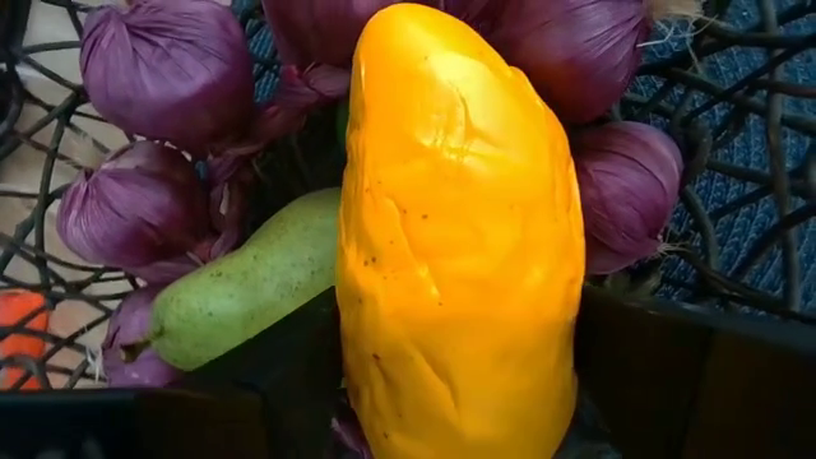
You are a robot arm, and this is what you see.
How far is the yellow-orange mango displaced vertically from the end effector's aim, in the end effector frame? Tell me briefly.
Just 0.029 m up.
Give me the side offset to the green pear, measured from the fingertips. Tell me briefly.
Probably 0.059 m to the left.
